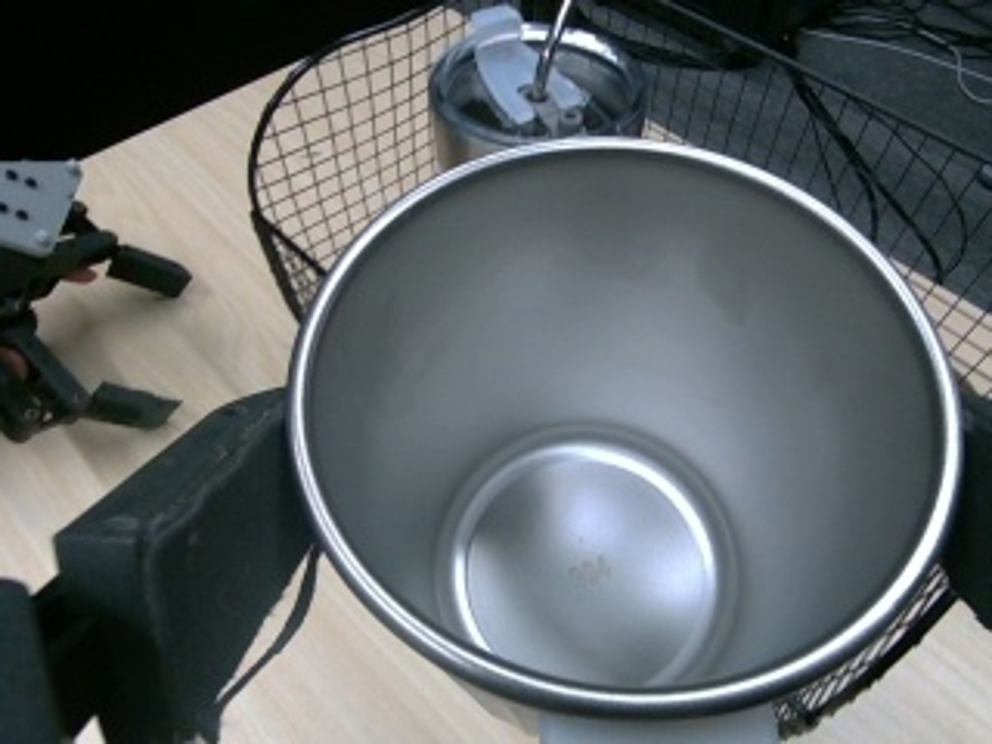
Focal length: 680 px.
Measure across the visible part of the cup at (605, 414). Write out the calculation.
Real size ≈ 8.0 cm
Edges: (381, 218), (866, 643)
Size in pixels = √((866 - 381)² + (643 - 218)²) = 645 px
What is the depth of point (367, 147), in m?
0.514
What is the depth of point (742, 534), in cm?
11.9
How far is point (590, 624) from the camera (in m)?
0.117
